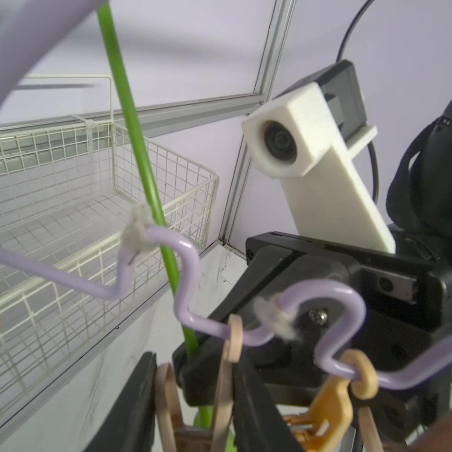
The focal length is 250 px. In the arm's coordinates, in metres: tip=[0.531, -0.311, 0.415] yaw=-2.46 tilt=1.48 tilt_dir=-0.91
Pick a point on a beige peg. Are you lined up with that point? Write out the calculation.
Beige peg: at (223, 390)
Where the gripper would land if it went straight down: (195, 372)
Error right in the image ≈ 0.007 m
Error up in the image ≈ -0.012 m
Image right, in the arm's axes = (cos(yaw), sin(yaw)) = (cos(-2.46), sin(-2.46)) = (-0.777, -0.630)
Image up, in the arm's axes = (-sin(yaw), cos(yaw)) = (0.630, -0.777)
Move = error right · image right + error up · image up = 0.007 · (-0.777, -0.630) + (-0.012) · (0.630, -0.777) = (-0.013, 0.005) m
New position = tip + move = (0.531, -0.311) + (-0.013, 0.005) = (0.518, -0.306) m
Distance to move = √((-0.013)² + 0.005²) = 0.014 m
Lined up (within 0.02 m)? 0.014 < 0.02, so yes
